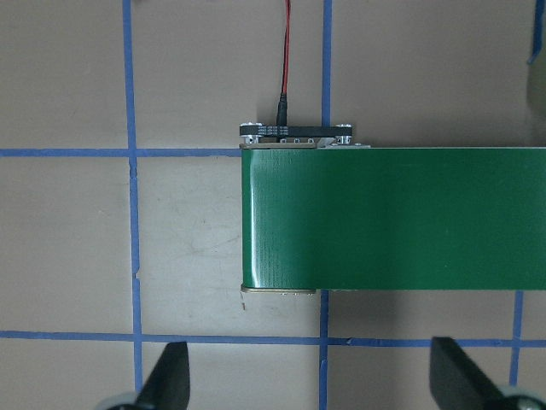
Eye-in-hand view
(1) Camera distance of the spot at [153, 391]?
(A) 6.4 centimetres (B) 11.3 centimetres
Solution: B
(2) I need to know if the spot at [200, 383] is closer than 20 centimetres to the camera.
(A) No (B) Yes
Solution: A
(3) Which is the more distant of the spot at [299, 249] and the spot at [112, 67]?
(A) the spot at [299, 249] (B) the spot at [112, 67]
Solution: B
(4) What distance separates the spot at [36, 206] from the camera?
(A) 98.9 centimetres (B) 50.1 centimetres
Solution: B
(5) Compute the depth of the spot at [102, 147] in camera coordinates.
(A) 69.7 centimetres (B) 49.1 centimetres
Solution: B
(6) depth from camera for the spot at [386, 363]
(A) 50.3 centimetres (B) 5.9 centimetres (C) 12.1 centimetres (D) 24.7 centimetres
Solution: A
